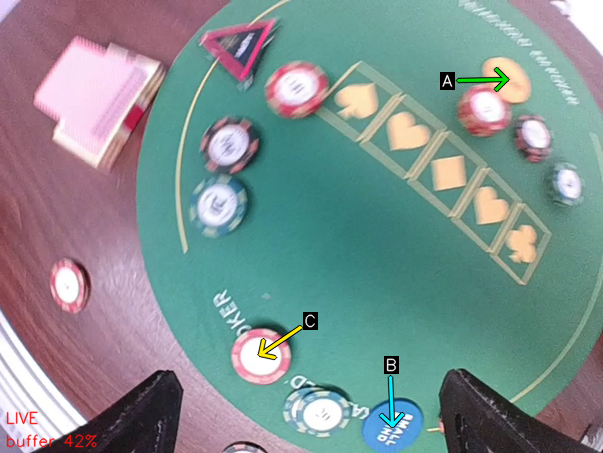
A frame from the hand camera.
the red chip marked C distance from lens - 20.3 centimeters
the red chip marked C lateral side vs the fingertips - left
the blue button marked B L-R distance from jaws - 6.4 centimeters to the right
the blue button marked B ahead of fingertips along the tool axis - 6.4 centimeters
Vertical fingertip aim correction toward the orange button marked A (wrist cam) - up
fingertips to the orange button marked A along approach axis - 20.9 centimeters
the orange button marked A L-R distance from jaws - 18.4 centimeters to the right
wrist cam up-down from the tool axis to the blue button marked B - 13.5 centimeters down
